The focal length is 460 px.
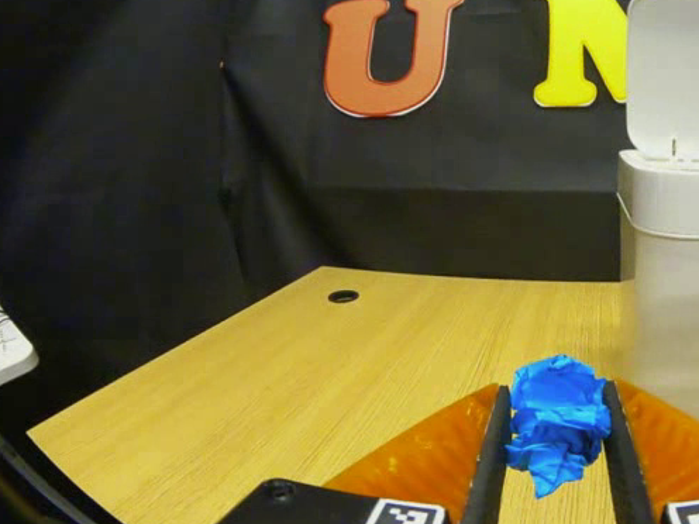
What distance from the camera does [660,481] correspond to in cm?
7.3

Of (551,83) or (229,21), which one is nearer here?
(551,83)

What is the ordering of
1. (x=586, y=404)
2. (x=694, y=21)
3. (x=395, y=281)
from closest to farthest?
(x=586, y=404)
(x=694, y=21)
(x=395, y=281)

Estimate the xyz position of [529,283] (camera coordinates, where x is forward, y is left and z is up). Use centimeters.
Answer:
(69.2, -28.9, -4.4)

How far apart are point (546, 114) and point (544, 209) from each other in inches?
7.11

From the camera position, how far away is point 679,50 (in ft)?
0.89

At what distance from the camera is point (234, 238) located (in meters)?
0.98

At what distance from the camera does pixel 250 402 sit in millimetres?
476

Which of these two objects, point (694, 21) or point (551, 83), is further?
point (551, 83)

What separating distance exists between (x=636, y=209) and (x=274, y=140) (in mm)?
762

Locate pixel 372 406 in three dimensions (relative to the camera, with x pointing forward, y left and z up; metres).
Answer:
(0.447, -0.012, -0.165)

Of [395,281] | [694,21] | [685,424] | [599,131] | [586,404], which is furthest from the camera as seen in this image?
[395,281]

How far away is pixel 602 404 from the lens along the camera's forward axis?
119 mm

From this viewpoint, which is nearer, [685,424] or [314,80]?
[685,424]

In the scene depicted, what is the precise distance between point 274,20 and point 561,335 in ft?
2.75

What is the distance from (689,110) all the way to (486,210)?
44.0cm

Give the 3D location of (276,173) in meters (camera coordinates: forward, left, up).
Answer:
(0.908, 0.157, 0.191)

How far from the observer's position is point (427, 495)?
91 millimetres

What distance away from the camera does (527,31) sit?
24.58 inches

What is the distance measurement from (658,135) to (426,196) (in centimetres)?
47.5

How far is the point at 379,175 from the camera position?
803 mm

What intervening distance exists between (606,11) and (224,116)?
77.2 cm

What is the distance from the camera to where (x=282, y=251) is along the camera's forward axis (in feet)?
3.13
